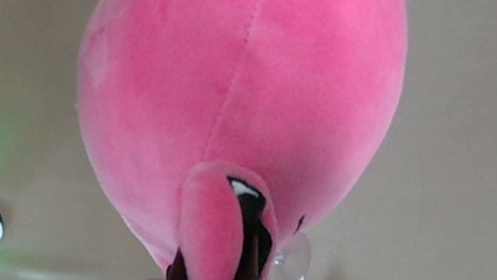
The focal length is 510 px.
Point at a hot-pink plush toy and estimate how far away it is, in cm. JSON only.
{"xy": [244, 44], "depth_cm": 16.3}
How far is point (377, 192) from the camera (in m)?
0.700
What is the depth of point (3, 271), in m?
0.885
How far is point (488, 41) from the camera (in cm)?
54.1
